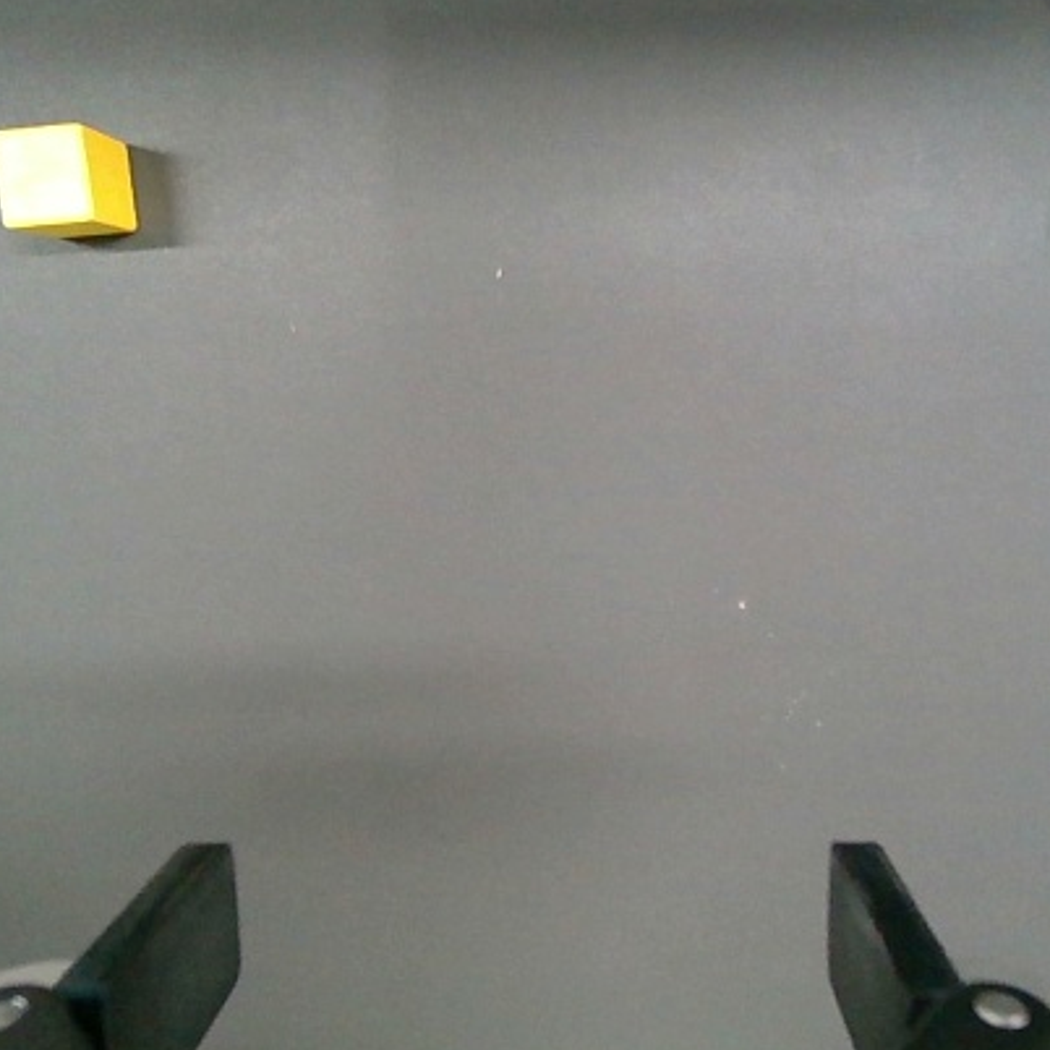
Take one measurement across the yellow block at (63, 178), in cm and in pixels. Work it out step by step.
True span: about 5.5 cm
Opposite edges: (59, 126), (68, 236)
Span in pixels = sqrt((68 - 59)^2 + (236 - 126)^2) = 110 px
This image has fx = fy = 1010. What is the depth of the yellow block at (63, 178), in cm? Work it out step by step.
Depth = focal length * true span / span in pixels = 1010 * 5.5 / 110 = 50.5 cm
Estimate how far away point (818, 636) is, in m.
0.594
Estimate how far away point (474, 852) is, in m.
0.625
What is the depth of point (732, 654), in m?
0.598
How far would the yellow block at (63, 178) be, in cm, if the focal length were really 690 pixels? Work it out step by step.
Depth = focal length * true span / span in pixels = 690 * 5.5 / 110 = 34.5 cm
